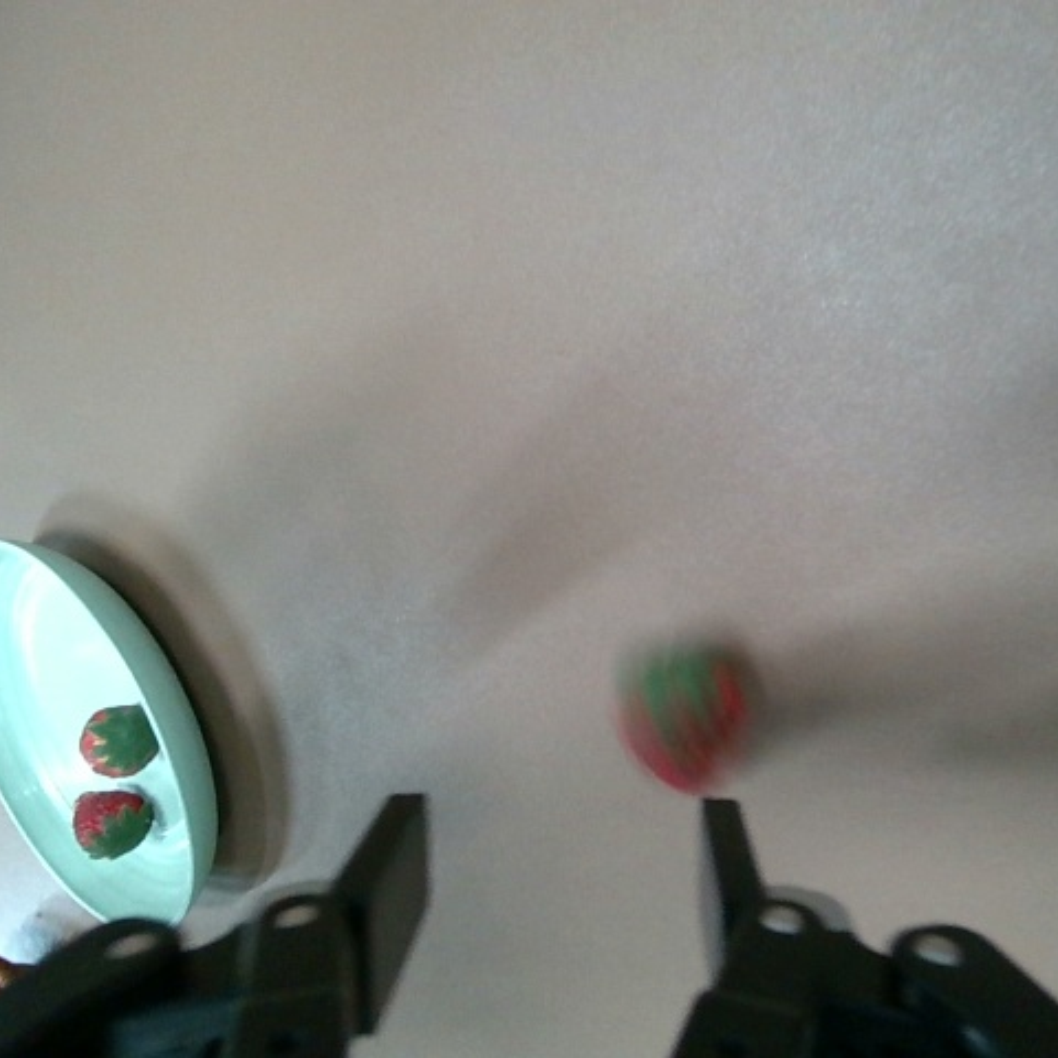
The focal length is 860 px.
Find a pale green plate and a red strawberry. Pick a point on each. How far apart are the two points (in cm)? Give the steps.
Pale green plate: at (51, 649), depth ≈ 40.8 cm
Red strawberry: at (111, 821), depth ≈ 38.6 cm
Difference across the image ≈ 8.6 cm
Depth difference = 40.8 - 38.6 = 2.2 cm
Total distance = sqrt(difference across the image^2 + depth difference^2) = sqrt(8.6^2 + 2.2^2) = 8.9 cm
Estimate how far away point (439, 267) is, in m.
0.236
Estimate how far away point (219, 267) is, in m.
0.284
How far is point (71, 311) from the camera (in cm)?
33.9
